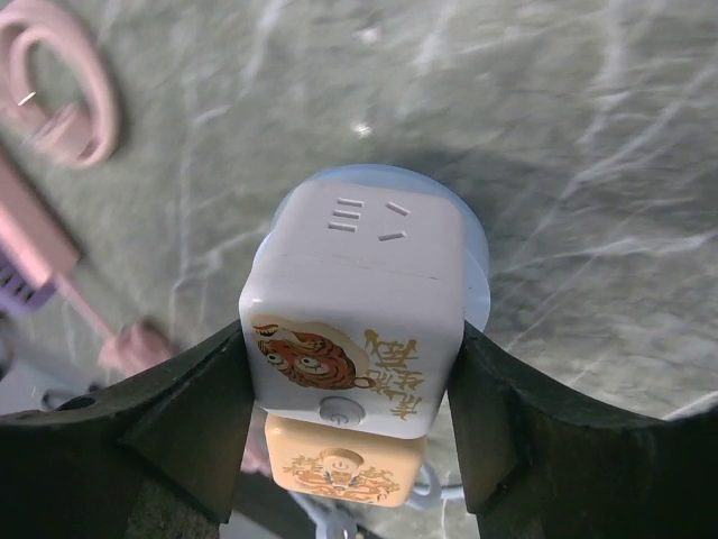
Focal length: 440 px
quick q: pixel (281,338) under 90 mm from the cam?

nope

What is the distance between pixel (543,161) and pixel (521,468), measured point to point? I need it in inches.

5.4 in

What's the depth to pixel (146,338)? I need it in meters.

0.384 m

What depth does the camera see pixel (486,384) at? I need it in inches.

3.6 in

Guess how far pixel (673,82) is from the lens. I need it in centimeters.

14.4 cm

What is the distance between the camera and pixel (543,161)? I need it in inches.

6.9 in

